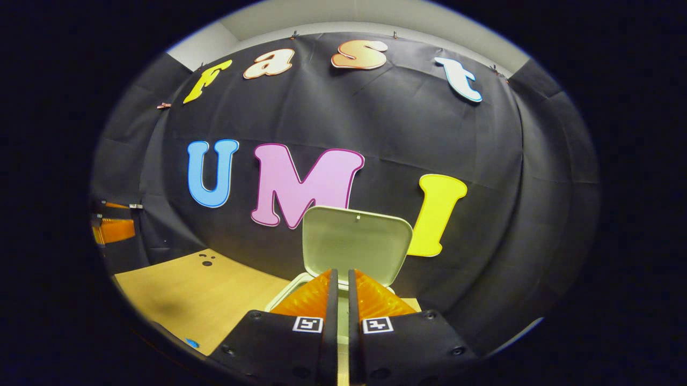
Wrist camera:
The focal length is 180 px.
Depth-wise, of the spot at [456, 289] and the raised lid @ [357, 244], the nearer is the raised lid @ [357, 244].
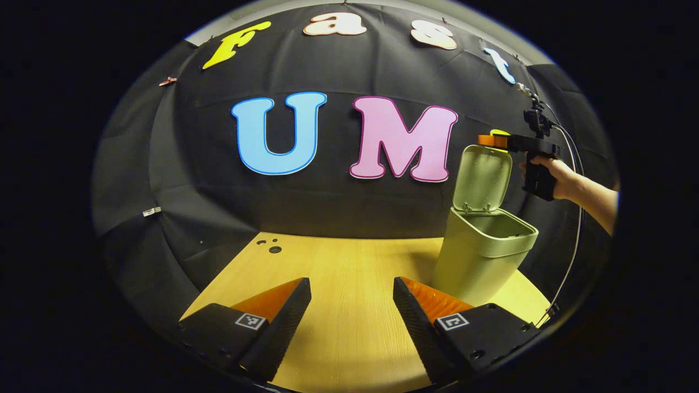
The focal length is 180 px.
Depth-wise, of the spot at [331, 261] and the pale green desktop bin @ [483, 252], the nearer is the pale green desktop bin @ [483, 252].
